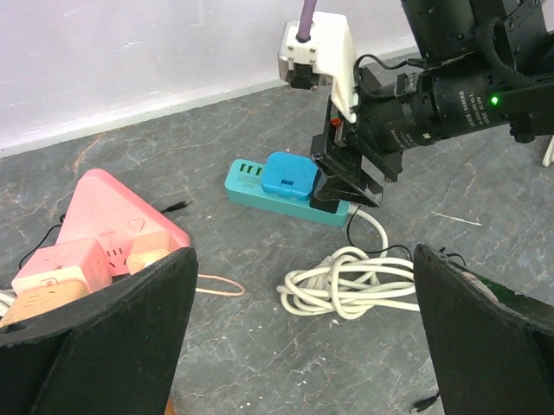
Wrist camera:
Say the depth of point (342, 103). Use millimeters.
Point (342, 103) sits about 281 millimeters away.
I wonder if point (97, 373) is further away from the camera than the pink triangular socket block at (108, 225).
No.
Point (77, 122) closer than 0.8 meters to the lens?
Yes.
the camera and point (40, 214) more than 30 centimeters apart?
Yes.
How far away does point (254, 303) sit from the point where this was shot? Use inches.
That's 17.0 inches.
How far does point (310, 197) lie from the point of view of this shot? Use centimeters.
Around 45.7 centimeters.
